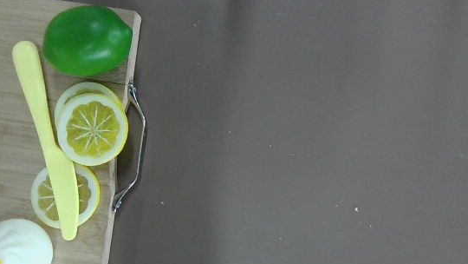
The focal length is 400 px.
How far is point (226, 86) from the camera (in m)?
0.365
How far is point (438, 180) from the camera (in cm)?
36.7
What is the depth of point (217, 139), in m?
0.365
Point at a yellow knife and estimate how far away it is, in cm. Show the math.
Pixel: (48, 138)
Opposite edges: (23, 40), (77, 232)
Apparent size = sqrt((77 - 23)^2 + (232 - 40)^2) = 199 px
Physical size ≈ 16.9 cm
Distance from the camera = focal length * physical size / apparent size = 400 * 16.9 / 199 = 34.0 cm
